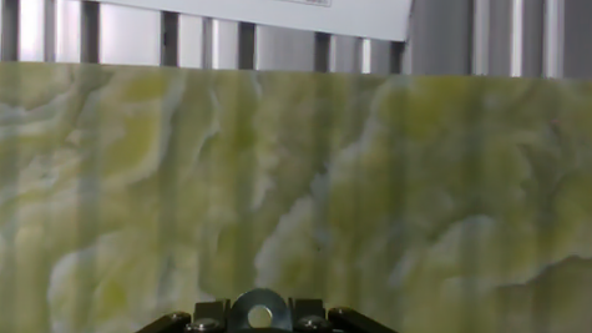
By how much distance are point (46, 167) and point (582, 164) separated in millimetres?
277

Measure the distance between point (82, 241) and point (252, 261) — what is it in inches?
3.39

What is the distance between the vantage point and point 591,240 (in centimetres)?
30.8

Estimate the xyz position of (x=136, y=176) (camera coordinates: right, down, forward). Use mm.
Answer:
(-81, 5, 282)

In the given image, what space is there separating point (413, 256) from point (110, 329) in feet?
0.52

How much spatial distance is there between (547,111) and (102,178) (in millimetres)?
233

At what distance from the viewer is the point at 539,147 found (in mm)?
304

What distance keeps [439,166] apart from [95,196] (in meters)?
0.18

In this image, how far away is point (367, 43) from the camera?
0.29m

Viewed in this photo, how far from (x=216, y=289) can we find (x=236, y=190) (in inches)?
2.05

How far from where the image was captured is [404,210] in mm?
298

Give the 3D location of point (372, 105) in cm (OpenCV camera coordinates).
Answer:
(3.9, -3.2, 29.4)

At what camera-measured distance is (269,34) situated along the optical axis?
288 millimetres

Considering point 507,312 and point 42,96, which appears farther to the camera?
point 507,312

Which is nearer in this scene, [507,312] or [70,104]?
[70,104]

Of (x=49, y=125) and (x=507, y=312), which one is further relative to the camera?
(x=507, y=312)

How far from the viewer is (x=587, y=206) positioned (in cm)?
30.7

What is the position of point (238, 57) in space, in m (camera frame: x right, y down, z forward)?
(-0.029, -0.056, 0.286)

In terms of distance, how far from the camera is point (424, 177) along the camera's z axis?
0.30 meters

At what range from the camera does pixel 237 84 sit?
0.28m

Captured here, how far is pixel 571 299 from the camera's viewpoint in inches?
12.15
